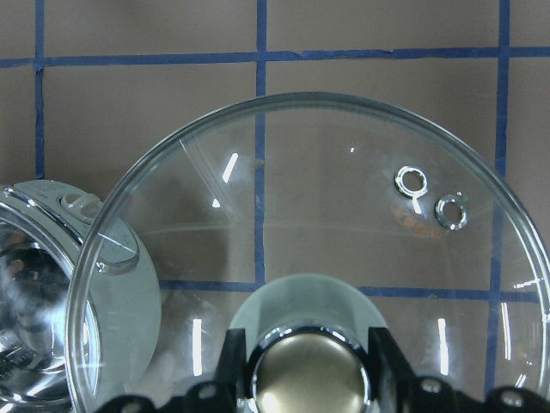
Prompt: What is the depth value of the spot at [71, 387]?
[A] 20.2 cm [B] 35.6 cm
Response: [A]

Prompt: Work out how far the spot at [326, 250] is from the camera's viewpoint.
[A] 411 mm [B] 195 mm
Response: [A]

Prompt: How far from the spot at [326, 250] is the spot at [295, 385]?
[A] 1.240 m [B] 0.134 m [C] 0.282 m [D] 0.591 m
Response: [C]

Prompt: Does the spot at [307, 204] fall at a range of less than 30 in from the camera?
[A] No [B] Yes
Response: [B]

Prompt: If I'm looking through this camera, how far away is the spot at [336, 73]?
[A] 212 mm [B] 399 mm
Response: [B]

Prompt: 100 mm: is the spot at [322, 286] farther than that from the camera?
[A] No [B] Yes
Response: [B]

